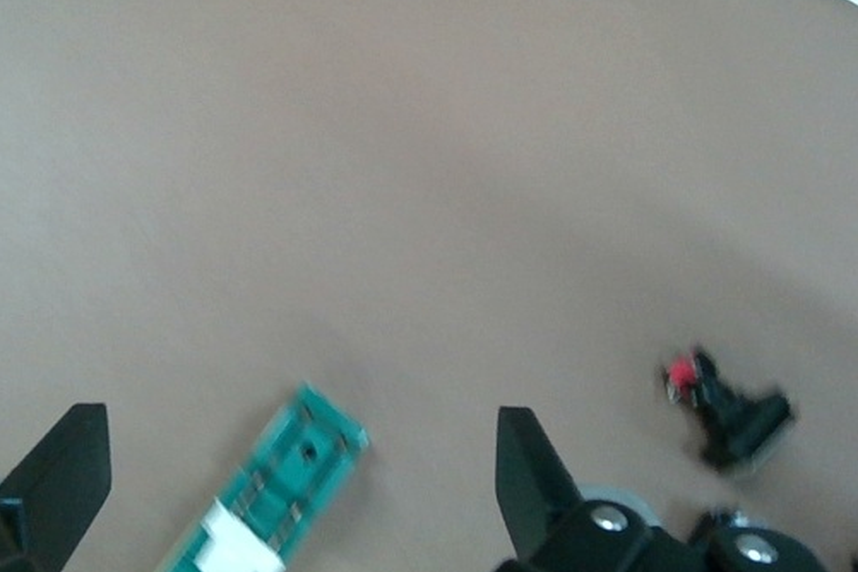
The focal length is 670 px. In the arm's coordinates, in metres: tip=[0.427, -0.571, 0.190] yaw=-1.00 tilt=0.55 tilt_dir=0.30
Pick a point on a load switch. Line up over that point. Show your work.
Load switch: pixel (262, 511)
Where the gripper would land: (271, 473)
Error right in the image: about -0.003 m
Error up in the image: about -0.016 m
Image right, in the arm's axes = (cos(yaw), sin(yaw)) = (cos(-1.00), sin(-1.00)) = (0.540, -0.841)
Image up, in the arm's axes = (-sin(yaw), cos(yaw)) = (0.841, 0.540)
Move = error right * image right + error up * image up = -0.003 * (0.540, -0.841) + (-0.016) * (0.841, 0.540) = (-0.015, -0.006) m
Target = tip + move = (0.427, -0.571) + (-0.015, -0.006) = (0.412, -0.577) m
Distance to move = sqrt((-0.015)^2 + (-0.006)^2) = 0.016 m
Lined up already (within 0.02 m)? 0.016 < 0.02, so yes
